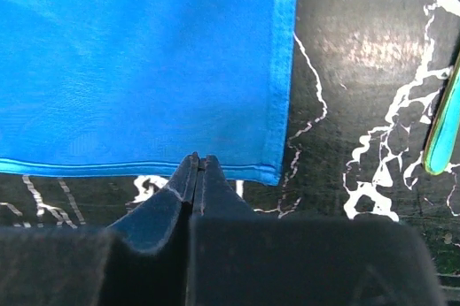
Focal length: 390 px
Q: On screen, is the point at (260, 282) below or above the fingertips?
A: below
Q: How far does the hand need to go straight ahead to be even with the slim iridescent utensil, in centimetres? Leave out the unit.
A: 1.5
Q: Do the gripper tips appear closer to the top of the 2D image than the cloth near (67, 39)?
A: no
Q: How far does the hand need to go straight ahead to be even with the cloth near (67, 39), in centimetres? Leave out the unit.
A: 5.8
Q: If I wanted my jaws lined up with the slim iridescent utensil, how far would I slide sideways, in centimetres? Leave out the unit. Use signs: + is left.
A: -10.4
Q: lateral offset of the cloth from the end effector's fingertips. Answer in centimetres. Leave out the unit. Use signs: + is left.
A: +6.0
